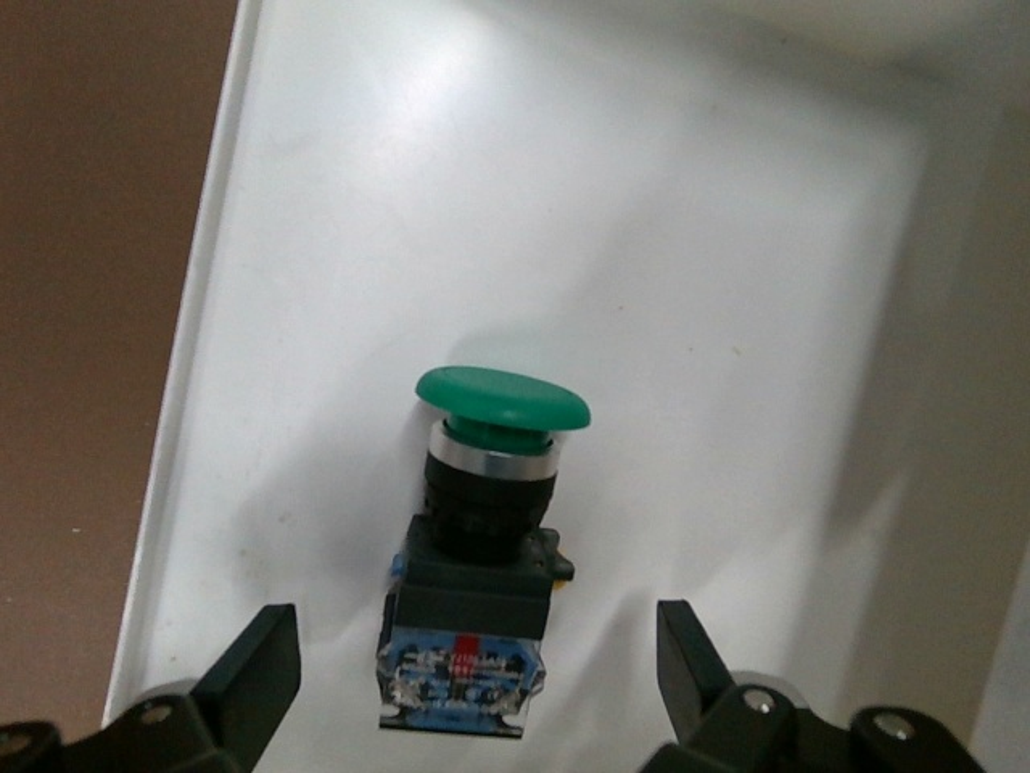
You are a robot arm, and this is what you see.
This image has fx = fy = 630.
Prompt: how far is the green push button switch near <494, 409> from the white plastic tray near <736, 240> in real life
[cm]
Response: 8.4 cm

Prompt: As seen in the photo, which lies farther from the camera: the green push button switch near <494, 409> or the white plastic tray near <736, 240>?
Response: the white plastic tray

